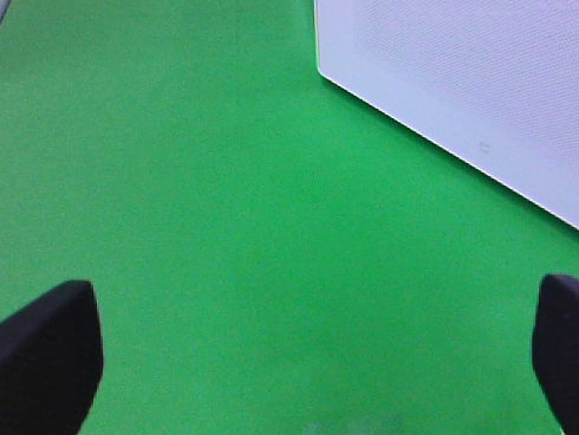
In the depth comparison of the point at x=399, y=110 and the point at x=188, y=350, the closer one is the point at x=188, y=350.
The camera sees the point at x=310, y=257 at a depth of 425 mm.
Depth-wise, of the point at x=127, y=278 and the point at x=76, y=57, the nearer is the point at x=127, y=278.
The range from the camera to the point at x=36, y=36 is 622 mm.
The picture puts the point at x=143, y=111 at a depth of 535 mm.
